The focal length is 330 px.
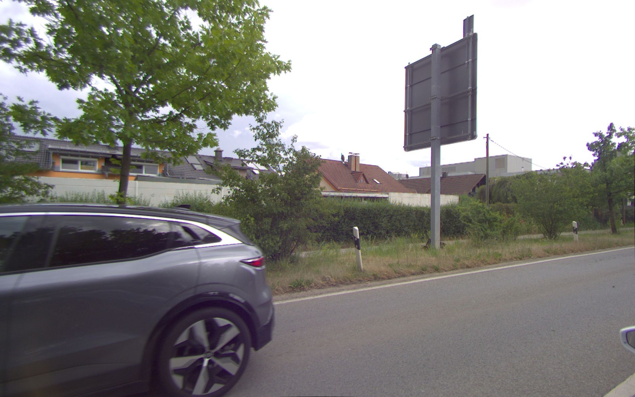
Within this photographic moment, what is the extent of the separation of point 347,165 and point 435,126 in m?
32.0

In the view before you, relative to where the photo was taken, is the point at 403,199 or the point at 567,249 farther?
the point at 403,199

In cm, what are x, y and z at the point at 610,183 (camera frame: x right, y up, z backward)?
(1658, 97, -1861)

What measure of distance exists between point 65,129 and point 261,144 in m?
3.64

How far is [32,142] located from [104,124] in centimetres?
257

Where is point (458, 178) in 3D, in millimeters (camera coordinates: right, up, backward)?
(22121, 3422, -52108)

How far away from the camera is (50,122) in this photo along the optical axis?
5332 mm

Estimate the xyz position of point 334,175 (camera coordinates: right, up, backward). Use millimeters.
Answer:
(1723, 2932, -39399)

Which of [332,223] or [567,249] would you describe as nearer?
[567,249]

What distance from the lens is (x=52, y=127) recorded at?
18.0 ft

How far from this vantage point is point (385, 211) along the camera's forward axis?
54.2 ft

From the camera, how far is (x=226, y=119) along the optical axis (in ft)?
21.4

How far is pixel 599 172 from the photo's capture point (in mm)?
19010

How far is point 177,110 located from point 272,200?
2601mm

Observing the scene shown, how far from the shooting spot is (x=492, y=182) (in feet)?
104

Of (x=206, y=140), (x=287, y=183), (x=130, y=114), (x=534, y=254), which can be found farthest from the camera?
(x=534, y=254)

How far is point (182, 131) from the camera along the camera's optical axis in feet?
19.8

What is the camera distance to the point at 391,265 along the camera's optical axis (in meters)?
7.52

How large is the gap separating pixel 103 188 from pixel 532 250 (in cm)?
1423

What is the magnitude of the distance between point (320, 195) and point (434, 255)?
3613mm

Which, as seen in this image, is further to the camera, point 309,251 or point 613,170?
point 613,170

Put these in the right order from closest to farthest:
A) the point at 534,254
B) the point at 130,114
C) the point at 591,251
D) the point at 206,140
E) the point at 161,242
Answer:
the point at 161,242 < the point at 130,114 < the point at 206,140 < the point at 534,254 < the point at 591,251

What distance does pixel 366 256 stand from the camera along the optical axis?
375 inches
